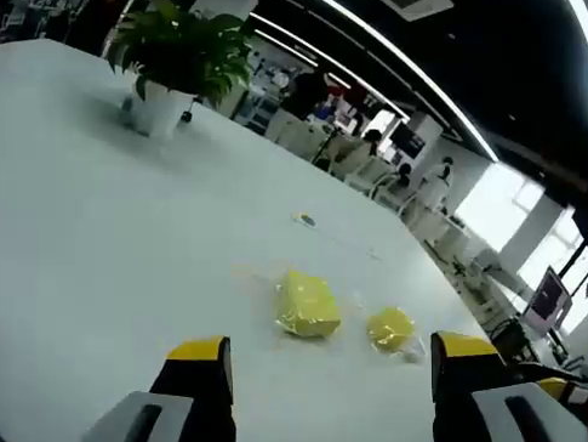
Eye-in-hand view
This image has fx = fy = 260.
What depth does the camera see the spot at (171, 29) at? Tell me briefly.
Close to 0.37 m.
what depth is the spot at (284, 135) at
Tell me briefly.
Approximately 2.86 m.
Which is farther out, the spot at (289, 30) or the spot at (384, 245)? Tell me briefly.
The spot at (289, 30) is further away.
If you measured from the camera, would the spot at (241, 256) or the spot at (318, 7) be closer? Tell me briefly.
The spot at (241, 256) is nearer.
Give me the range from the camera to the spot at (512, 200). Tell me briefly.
3.88 m, roughly.
